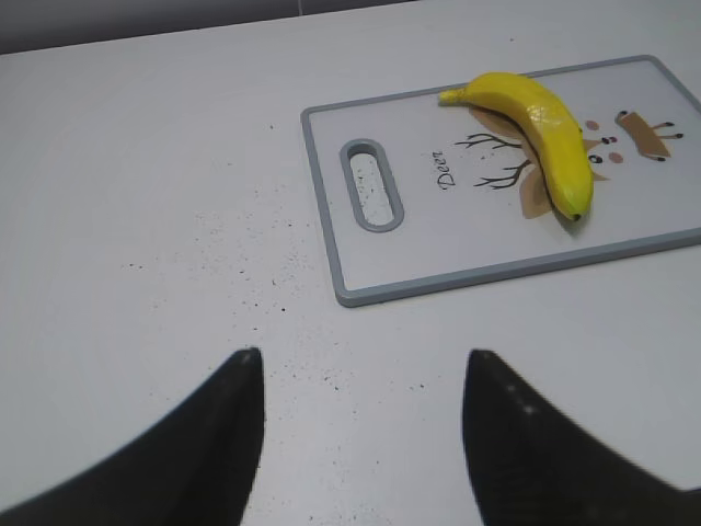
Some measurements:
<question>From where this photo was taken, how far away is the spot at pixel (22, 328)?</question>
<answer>0.386 meters</answer>
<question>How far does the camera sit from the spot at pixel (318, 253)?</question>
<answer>0.413 meters</answer>
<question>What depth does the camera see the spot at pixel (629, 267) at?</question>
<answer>0.392 meters</answer>
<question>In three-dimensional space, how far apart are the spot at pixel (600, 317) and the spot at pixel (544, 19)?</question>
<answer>0.375 meters</answer>
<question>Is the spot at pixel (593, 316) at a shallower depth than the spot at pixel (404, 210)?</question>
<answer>Yep</answer>
